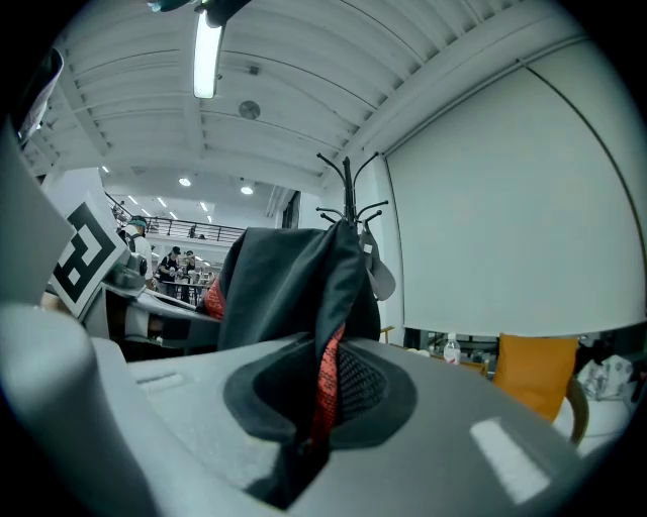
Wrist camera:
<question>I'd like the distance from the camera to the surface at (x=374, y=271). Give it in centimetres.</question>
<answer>Roughly 58.1 centimetres.</answer>
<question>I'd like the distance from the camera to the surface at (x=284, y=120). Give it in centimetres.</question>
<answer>Roughly 142.2 centimetres.</answer>
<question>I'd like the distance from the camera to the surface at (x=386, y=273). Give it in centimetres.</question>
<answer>Roughly 55.5 centimetres.</answer>
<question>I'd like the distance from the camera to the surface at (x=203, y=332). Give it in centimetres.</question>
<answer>Roughly 11.3 centimetres.</answer>
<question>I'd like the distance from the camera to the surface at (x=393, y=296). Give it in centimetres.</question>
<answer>Roughly 120.2 centimetres.</answer>
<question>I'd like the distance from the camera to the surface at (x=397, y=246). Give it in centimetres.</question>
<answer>Roughly 132.5 centimetres.</answer>
